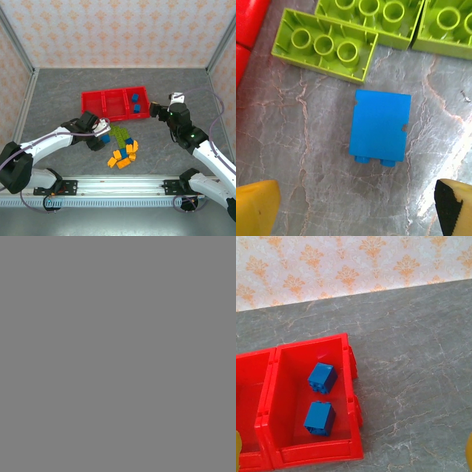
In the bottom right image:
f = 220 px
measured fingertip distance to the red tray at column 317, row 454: 21.6 cm
